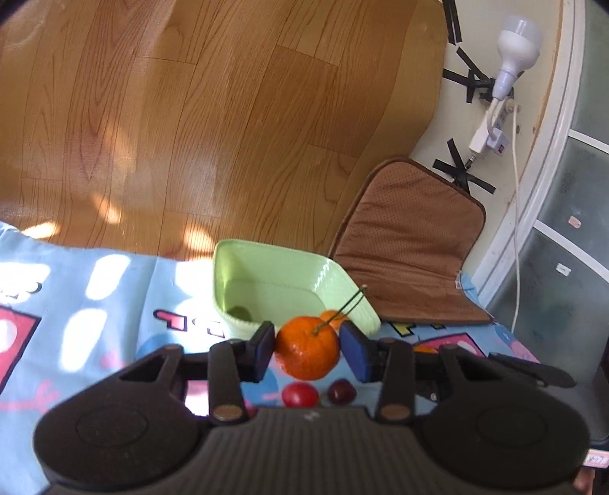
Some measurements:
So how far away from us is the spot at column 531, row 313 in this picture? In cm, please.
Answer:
56.2 centimetres
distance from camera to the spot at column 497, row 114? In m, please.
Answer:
0.408 metres
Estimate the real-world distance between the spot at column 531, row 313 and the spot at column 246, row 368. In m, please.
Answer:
0.757 metres
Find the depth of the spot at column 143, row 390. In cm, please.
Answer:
6.1 centimetres
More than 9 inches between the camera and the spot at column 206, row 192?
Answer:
yes
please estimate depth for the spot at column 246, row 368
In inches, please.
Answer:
3.9 inches
